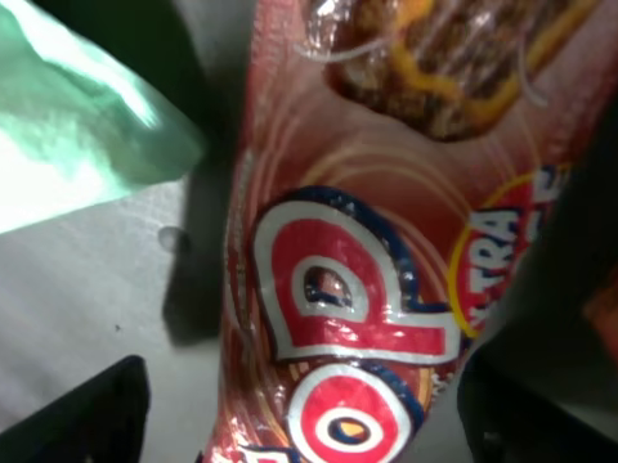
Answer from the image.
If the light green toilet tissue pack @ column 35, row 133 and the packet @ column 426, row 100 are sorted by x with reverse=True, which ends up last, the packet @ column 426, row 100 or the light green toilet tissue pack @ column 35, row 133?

the light green toilet tissue pack

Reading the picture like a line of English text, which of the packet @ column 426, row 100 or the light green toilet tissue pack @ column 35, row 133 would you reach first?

the light green toilet tissue pack

